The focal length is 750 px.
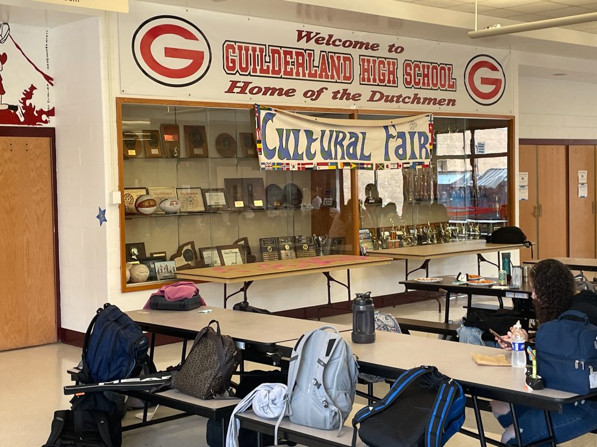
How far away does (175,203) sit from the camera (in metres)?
7.41

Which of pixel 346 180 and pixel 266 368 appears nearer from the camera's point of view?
pixel 266 368

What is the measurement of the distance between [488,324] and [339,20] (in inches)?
168

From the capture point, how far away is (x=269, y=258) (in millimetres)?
8102

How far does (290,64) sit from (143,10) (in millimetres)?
1785

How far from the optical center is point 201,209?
7590mm

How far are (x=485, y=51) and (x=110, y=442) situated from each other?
779cm

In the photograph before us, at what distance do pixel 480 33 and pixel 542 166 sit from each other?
15.9ft

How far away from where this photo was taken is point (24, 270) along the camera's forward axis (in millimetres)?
7379

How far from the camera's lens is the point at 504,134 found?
1037cm

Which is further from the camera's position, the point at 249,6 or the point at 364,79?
the point at 364,79

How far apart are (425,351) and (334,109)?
17.1 feet

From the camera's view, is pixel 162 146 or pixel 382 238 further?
pixel 382 238

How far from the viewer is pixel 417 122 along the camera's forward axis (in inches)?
365

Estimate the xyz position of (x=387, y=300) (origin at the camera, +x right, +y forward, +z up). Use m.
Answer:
(1.10, 9.20, -0.95)

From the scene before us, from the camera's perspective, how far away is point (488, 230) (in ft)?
33.8

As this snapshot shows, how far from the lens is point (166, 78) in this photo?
713cm

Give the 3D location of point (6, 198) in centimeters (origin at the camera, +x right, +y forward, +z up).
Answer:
(-282, 725, 24)

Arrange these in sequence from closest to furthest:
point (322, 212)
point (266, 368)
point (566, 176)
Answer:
point (266, 368)
point (322, 212)
point (566, 176)

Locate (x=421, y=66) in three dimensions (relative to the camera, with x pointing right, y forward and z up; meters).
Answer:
(1.54, 9.38, 1.96)

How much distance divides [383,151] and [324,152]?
910 mm

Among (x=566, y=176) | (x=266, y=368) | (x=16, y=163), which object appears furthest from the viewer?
(x=566, y=176)

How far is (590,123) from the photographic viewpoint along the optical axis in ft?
42.1
